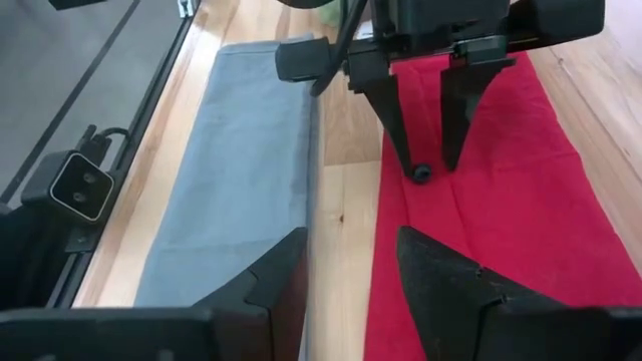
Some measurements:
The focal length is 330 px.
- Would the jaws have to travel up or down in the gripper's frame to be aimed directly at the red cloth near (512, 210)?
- To aim directly at the red cloth near (512, 210), the end effector must shift, in its own frame, down.
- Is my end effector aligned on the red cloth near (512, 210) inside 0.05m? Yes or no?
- no
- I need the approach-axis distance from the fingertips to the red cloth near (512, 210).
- Ignoring sideways offset, the red cloth near (512, 210) is ahead of the fingertips along the approach axis by 9.2cm.
